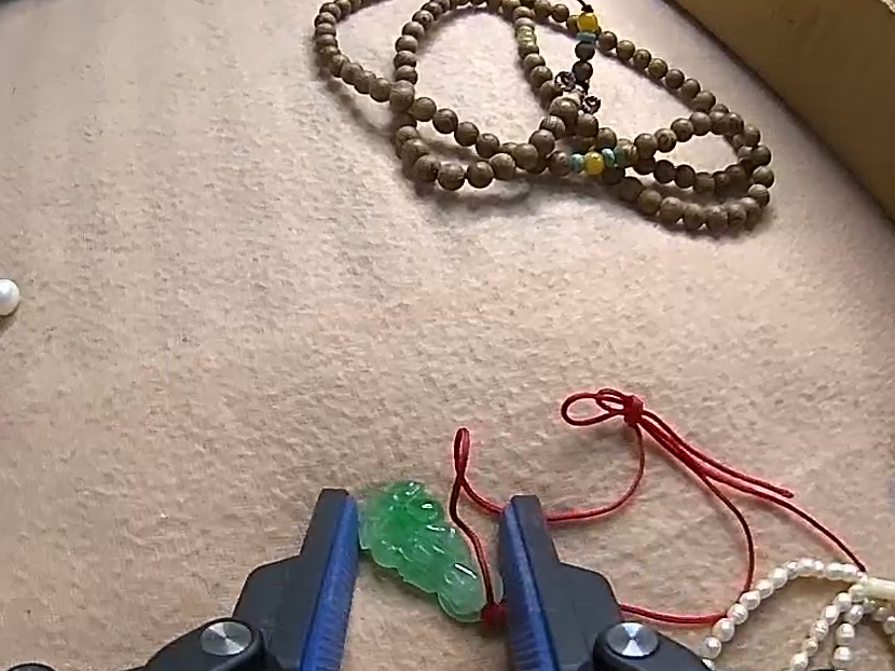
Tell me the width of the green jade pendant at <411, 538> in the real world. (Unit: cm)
Just about 1.4 cm.
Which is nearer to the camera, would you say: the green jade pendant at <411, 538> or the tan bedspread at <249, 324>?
The green jade pendant is nearer the lens.
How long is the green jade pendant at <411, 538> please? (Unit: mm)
It measures roughly 30 mm.
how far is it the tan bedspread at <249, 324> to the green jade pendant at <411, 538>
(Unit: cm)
My estimate is 5.7 cm.
